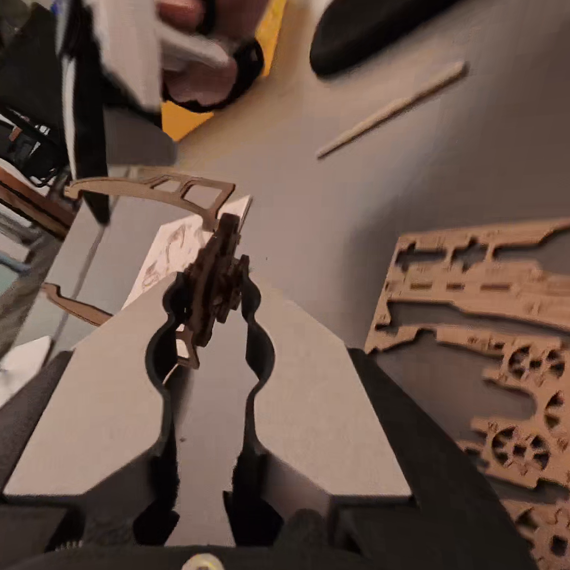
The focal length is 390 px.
line length the booklet near 178,252 to the loose wooden stick near 390,111 ... 21.7 cm.
farthest of the loose wooden stick near 390,111 and point 387,46 ... Point 387,46.
camera-to-punched wooden sheet near 553,371 distance ... 16.3 cm.
